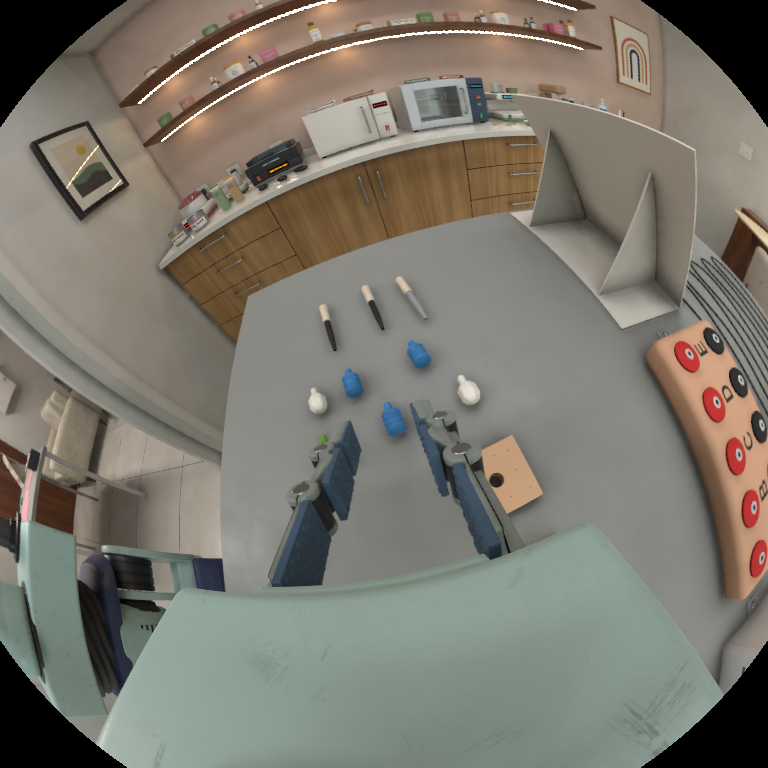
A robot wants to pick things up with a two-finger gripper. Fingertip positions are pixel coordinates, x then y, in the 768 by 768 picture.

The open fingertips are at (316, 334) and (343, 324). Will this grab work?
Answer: Yes

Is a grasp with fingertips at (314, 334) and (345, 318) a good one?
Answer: Yes

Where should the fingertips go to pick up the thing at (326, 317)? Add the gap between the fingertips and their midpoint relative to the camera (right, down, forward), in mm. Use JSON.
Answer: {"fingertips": [[318, 333], [341, 322]], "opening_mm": 31, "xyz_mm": [-67, -69, 334]}

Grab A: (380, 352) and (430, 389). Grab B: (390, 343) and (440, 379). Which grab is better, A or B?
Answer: B

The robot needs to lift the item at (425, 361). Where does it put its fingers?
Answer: [[400, 364], [434, 347]]

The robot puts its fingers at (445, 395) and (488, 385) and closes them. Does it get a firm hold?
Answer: Yes

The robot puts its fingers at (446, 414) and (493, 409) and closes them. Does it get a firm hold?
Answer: No

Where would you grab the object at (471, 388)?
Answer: [[447, 396], [488, 388]]

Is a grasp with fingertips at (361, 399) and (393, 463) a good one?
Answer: No

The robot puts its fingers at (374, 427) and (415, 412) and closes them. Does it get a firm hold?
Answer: Yes

